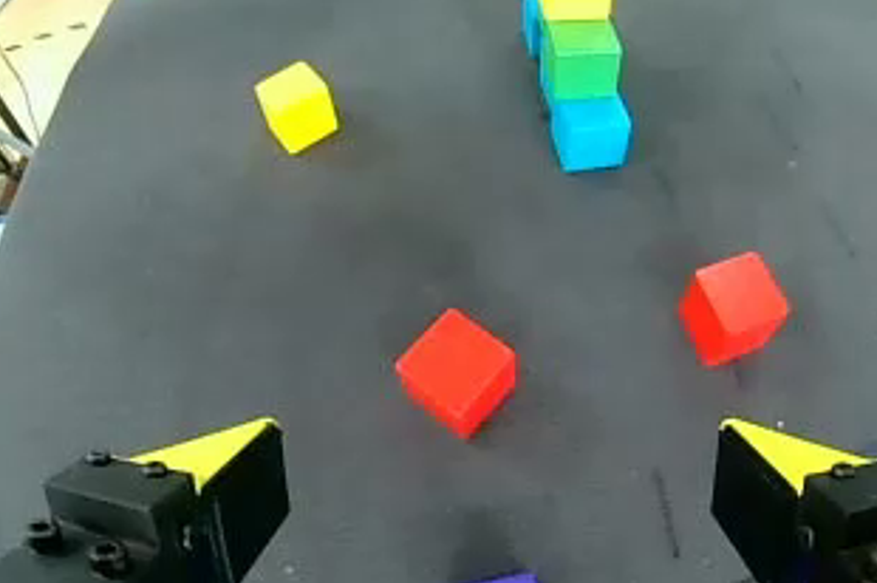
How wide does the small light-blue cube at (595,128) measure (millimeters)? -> Approximately 37 millimeters
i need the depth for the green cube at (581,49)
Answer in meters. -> Approximately 0.256 meters
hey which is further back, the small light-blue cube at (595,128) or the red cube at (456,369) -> The small light-blue cube
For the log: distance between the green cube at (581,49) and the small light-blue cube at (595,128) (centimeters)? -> Approximately 3.7 centimeters
